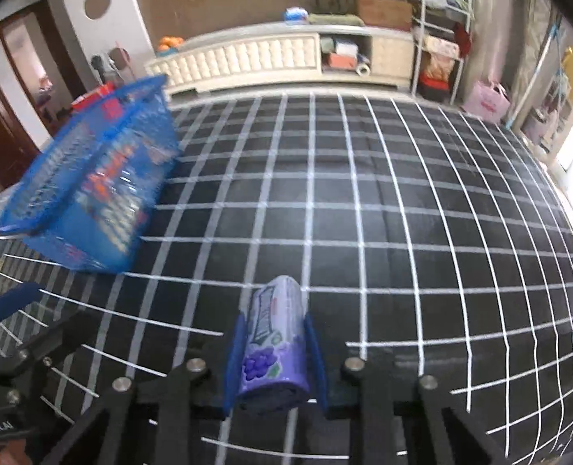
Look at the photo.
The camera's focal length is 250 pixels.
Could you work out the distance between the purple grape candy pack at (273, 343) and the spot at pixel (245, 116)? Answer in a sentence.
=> The distance separating the purple grape candy pack at (273, 343) and the spot at pixel (245, 116) is roughly 40.0 centimeters.
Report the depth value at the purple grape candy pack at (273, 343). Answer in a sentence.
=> The purple grape candy pack at (273, 343) sits 9.0 centimeters from the camera.
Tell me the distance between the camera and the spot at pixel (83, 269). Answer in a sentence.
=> Seen from the camera, the spot at pixel (83, 269) lies at a depth of 23.7 centimeters.
